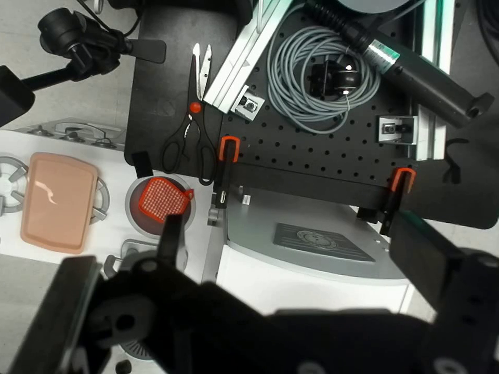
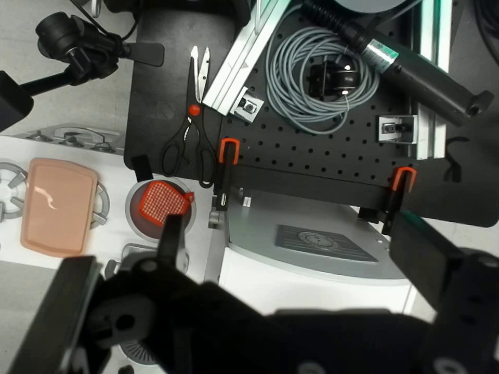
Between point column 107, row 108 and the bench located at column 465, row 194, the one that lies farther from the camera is point column 107, row 108.
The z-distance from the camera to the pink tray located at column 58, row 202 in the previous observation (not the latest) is eight hundred thirty-six millimetres.
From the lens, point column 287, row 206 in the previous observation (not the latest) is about six hundred eighty-two millimetres away.
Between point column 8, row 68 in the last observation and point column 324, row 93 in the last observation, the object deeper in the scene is point column 8, row 68 in the last observation.
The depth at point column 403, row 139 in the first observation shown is five hundred sixty-five millimetres.
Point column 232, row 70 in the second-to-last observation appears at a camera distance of five hundred eleven millimetres.
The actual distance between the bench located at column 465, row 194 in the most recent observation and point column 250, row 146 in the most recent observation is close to three hundred forty-eight millimetres.
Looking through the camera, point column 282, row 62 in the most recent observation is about five hundred thirty-four millimetres away.
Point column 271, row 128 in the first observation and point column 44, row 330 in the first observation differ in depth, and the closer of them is point column 44, row 330 in the first observation.
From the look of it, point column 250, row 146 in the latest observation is five hundred seventy-seven millimetres from the camera.
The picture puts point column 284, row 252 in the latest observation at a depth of four hundred eighty millimetres.
